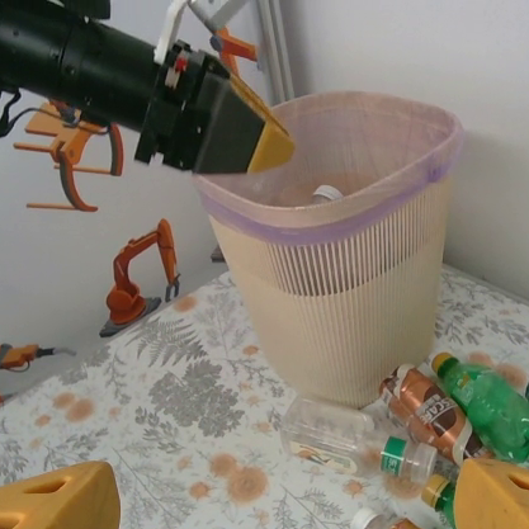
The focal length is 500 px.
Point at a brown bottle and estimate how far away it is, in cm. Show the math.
Location: (430, 415)
Edge pixels: (416, 440), (454, 402)
Size in pixels = sqrt((454 - 416)^2 + (440 - 402)^2) = 54 px
True size: about 5.7 cm
Distance = focal length * true size / size in pixels = 500 * 5.7 / 54 = 52.8 cm
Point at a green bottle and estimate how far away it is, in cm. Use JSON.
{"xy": [515, 428], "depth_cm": 50.0}
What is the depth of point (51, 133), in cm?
69.6
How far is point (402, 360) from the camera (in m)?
0.586
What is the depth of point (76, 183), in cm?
74.5
